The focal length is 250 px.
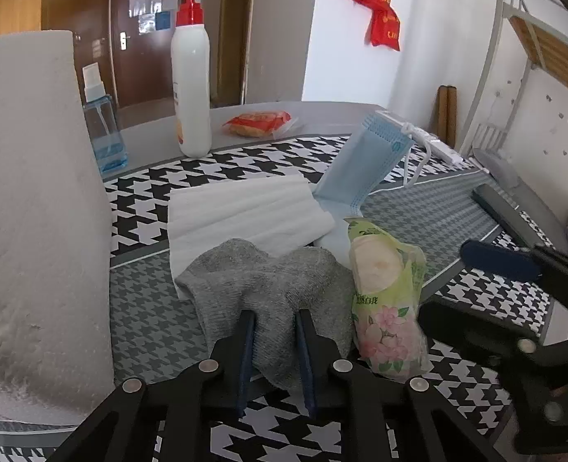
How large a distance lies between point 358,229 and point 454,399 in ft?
0.42

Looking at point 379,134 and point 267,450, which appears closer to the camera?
point 267,450

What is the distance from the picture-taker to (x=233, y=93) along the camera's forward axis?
243.2 centimetres

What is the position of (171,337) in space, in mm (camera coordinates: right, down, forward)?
(-63, 58, 122)

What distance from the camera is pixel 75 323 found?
0.08m

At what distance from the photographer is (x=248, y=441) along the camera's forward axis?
0.290 ft

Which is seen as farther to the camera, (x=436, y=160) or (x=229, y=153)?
(x=436, y=160)

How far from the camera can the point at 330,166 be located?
7.51 inches

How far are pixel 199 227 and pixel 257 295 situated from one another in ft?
0.27

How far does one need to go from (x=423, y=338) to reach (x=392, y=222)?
0.408 feet

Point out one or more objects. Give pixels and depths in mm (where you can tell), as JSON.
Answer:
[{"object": "grey sock", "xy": [268, 282], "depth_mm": 122}, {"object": "white box", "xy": [21, 212]}, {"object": "folded white towel", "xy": [248, 208], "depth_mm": 191}, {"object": "patterned cloth", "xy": [149, 320], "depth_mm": 127}]

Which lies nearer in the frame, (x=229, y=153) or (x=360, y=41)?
(x=229, y=153)

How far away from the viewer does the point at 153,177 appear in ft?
0.75

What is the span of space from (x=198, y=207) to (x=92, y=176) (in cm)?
8.7

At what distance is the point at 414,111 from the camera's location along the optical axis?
1.69 meters

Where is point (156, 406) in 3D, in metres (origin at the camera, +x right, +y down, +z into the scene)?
(-0.039, 0.052, 0.056)

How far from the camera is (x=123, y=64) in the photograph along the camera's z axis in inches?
90.00

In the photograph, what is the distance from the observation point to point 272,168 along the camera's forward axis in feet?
0.84
